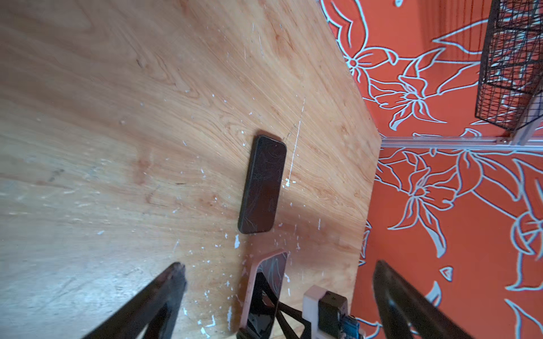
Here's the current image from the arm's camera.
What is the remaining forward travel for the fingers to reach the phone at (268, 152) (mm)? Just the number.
230
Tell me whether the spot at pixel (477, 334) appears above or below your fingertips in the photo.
below
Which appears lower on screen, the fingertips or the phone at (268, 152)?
the fingertips
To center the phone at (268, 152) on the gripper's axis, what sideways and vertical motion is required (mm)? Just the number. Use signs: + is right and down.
-10, 39
